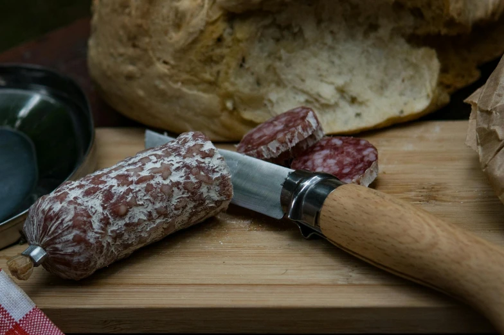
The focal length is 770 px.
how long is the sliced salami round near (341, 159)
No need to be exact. End to end, the sliced salami round near (341, 159) spans about 3 centimetres.
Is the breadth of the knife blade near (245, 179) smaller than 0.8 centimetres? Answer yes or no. no
